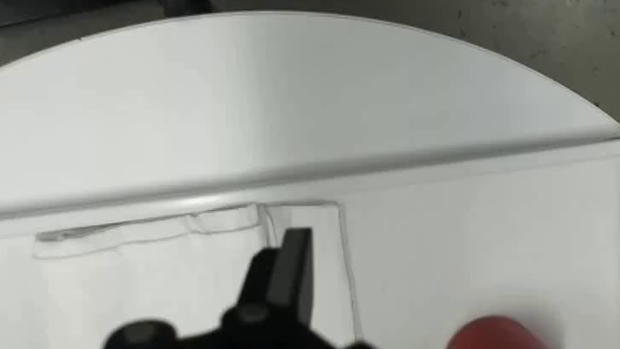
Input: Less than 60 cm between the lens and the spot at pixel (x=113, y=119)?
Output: yep
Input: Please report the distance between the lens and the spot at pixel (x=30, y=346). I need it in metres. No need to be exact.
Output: 0.45 m
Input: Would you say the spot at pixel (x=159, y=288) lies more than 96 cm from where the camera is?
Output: nope
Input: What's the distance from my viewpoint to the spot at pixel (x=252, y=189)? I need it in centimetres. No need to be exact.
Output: 43 cm
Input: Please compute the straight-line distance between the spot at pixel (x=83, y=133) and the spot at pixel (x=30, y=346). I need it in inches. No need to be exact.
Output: 6 in
